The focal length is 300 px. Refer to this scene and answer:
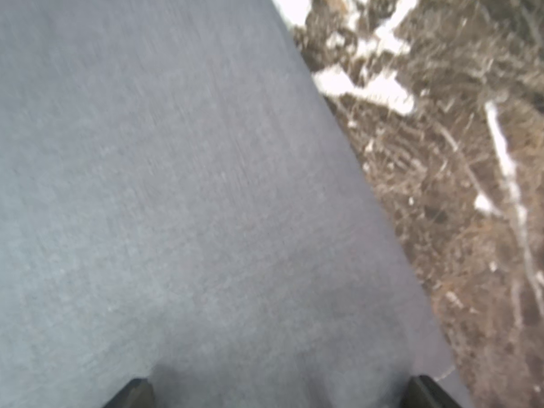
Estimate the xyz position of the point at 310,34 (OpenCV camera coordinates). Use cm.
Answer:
(1.7, -6.9, 13.7)

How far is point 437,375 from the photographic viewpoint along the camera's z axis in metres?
0.109

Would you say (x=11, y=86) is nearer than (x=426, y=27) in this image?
Yes

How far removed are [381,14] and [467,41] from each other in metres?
0.040

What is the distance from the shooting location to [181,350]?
4.06 inches

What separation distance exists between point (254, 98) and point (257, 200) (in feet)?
0.133

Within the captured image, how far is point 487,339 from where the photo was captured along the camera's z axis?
0.379 feet

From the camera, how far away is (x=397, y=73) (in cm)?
13.5

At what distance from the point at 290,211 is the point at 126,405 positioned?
0.077 m

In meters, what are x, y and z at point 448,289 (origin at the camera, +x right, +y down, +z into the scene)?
(0.071, 0.032, 0.119)

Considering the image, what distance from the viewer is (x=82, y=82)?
11.4cm

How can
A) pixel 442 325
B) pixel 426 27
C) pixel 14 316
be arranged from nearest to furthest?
pixel 14 316 → pixel 442 325 → pixel 426 27

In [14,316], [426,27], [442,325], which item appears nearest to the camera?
[14,316]

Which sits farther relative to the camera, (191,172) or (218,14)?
(218,14)

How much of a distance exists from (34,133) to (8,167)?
1.4 centimetres

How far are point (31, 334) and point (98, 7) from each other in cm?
11.3

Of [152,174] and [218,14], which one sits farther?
[218,14]

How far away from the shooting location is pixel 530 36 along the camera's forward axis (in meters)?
0.140

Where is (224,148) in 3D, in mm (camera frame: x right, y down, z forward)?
(-18, -20, 118)

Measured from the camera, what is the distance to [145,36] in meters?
0.123

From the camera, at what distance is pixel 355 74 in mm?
134

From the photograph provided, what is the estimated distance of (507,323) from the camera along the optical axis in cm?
11.7

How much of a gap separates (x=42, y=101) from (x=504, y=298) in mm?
189
